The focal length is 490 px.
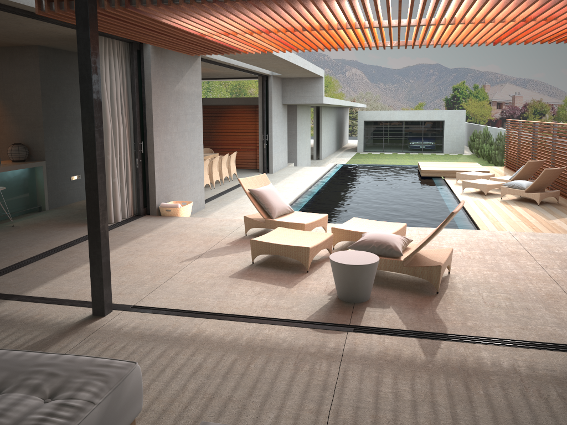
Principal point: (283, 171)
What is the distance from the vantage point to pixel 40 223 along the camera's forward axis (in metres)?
7.88

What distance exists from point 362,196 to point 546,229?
14.3ft

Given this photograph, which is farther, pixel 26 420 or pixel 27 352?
pixel 27 352

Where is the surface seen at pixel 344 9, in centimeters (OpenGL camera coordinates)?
(62, 163, -493)

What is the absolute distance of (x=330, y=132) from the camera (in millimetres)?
30670

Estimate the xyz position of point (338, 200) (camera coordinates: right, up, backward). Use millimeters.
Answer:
(1281, -685, -11495)

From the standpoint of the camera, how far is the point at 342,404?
296 centimetres

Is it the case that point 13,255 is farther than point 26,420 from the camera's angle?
Yes

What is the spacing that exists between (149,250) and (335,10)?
375 centimetres

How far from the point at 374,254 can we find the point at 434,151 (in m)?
28.6

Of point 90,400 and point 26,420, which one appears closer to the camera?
point 26,420

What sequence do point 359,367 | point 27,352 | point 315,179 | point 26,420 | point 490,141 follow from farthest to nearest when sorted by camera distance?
point 490,141 → point 315,179 → point 359,367 → point 27,352 → point 26,420

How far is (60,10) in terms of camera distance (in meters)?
4.93

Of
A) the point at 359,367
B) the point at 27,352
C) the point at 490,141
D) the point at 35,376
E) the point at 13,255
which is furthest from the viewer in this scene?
the point at 490,141

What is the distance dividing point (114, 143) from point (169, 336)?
187 inches

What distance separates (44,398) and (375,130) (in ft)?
103

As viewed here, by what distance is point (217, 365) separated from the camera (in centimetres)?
343

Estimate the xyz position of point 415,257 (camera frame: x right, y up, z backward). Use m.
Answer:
(1.42, -0.93, -5.26)

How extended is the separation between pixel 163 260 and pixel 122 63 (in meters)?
3.78

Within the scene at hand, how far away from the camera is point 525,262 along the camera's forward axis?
575cm

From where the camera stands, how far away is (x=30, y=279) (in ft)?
17.4

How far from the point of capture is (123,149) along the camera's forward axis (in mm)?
8085

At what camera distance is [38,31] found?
7195mm
